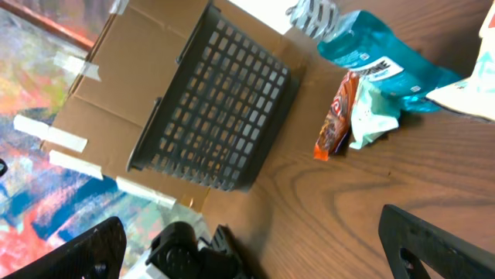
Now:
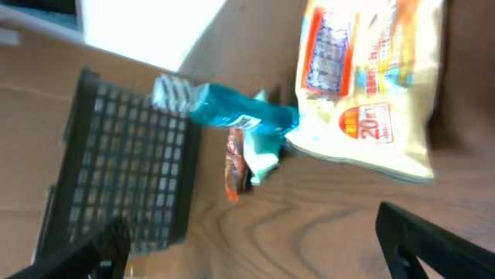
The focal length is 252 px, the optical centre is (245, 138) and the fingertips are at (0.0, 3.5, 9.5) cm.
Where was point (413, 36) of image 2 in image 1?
out of view
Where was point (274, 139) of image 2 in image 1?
[394, 105]
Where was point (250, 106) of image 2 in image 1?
[397, 50]
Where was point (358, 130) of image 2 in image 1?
out of view
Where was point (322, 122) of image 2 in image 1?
out of view
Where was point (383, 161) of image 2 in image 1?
out of view
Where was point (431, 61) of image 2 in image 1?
out of view
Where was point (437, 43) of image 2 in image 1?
out of view
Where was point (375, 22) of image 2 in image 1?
out of view
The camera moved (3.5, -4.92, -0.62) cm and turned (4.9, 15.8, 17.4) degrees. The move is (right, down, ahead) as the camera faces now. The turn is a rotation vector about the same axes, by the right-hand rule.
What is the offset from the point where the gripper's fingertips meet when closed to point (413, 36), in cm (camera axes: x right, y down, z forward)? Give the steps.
Match in image 1: out of view, so can't triangulate
Depth by eye ≈ 17.7 cm
Right of the camera ≈ 12.0 cm
Down from the camera ≈ -7.3 cm
Offset = (right, down, depth) − fingertips = (12.0, -7.3, 17.7) − (0.0, 3.5, 9.5) = (12.0, -10.8, 8.2) cm
Between the fingers? no
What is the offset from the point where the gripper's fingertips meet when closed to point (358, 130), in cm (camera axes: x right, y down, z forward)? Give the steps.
Match in image 1: out of view, so can't triangulate
Depth by eye ≈ 17.7 cm
Right of the camera = (x − centre x) × depth / focal length = (358 − 245) × 17.7 / 252 = 7.9 cm
Down from the camera = (y − centre y) × depth / focal length = (130 − 138) × 17.7 / 252 = -0.6 cm
Offset = (right, down, depth) − fingertips = (7.9, -0.6, 17.7) − (0.0, 3.5, 9.5) = (7.9, -4.1, 8.2) cm
Between the fingers? no
